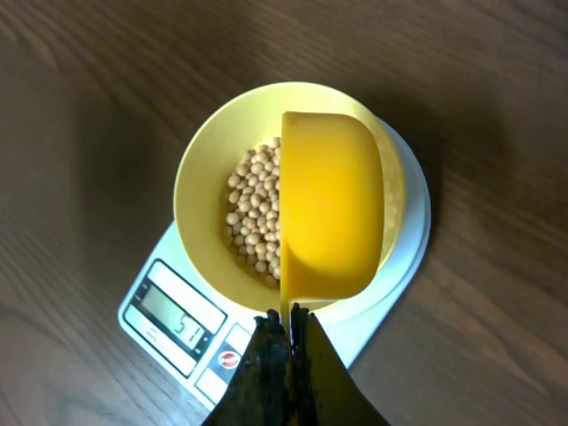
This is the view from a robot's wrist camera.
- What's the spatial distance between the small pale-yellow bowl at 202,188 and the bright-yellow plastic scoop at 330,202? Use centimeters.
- 13.3 centimeters
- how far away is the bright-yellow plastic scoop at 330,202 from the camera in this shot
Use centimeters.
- 10.2 centimeters
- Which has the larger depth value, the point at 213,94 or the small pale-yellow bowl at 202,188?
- The point at 213,94
